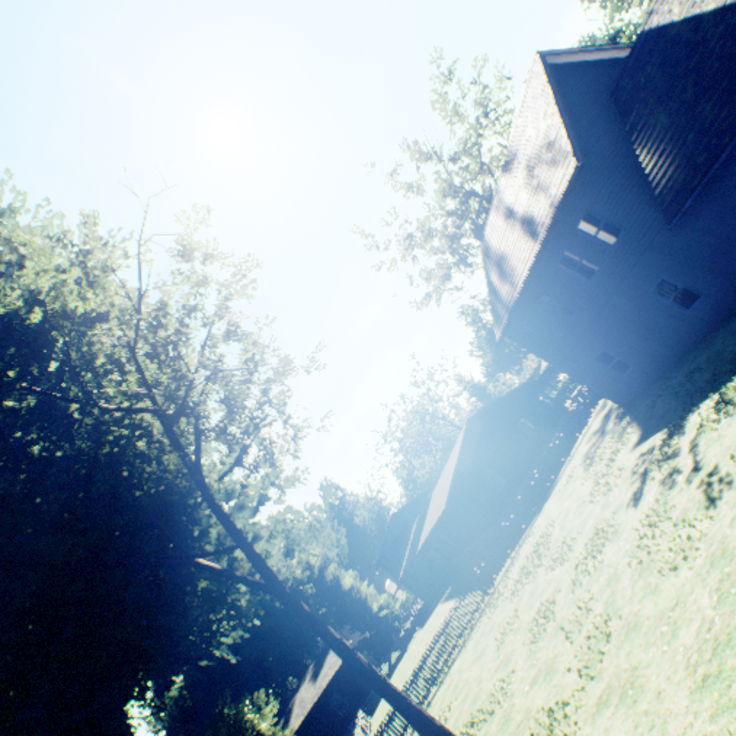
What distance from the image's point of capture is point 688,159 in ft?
44.3

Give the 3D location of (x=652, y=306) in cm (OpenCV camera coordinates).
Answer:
(1098, -239, 1731)

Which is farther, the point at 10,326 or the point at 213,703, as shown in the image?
the point at 213,703

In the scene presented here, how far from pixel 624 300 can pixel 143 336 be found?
22.5 m

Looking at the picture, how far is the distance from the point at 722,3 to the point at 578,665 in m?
17.3

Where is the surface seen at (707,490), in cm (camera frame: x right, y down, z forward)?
(709, 255, 931)

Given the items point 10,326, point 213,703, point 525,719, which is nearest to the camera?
point 525,719

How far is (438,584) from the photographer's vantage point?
1950 inches

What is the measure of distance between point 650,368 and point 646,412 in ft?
9.45

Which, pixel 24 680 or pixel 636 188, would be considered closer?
pixel 24 680

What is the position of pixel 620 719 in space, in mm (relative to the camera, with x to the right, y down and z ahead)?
(4135, 5726, 7377)

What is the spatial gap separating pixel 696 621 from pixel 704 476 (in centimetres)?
388

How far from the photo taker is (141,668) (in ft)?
64.8

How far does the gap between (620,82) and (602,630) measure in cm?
1867

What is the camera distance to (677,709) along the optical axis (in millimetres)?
6315

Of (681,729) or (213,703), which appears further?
(213,703)

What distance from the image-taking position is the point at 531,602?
16.1 meters

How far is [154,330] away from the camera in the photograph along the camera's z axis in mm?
15799

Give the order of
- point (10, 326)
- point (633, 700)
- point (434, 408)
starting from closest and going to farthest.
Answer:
point (633, 700) < point (10, 326) < point (434, 408)

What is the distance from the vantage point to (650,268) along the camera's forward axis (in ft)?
53.4

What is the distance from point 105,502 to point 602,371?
72.8 ft

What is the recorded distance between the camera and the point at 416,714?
14.0 metres

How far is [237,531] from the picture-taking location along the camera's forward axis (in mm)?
15721
